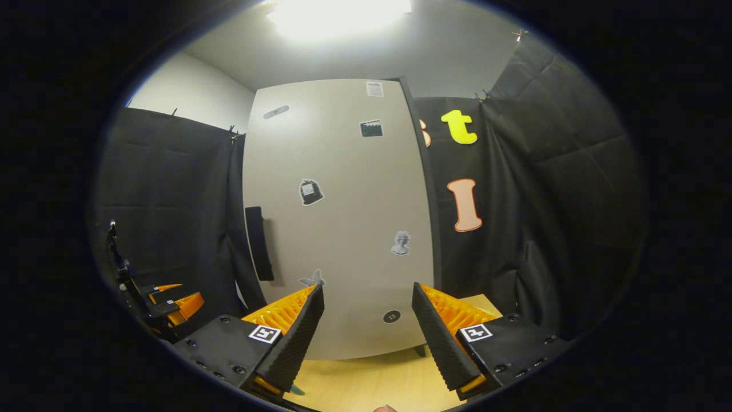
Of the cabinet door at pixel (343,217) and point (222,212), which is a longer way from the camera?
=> point (222,212)
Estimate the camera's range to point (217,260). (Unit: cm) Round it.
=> 90 centimeters
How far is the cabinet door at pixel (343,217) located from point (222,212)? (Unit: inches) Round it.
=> 47 inches
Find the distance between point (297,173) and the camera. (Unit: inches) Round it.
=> 13 inches
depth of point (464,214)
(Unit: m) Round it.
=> 0.86 meters
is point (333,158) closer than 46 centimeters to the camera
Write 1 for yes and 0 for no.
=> 1
